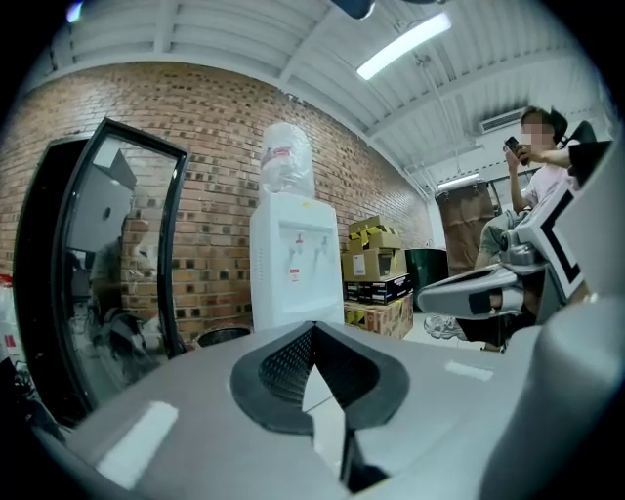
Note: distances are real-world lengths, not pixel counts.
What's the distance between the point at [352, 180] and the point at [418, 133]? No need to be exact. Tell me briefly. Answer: ~255cm
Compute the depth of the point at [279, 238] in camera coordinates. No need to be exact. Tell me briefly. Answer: Roughly 48cm.
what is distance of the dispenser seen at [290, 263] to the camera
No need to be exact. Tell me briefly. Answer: Around 49cm.
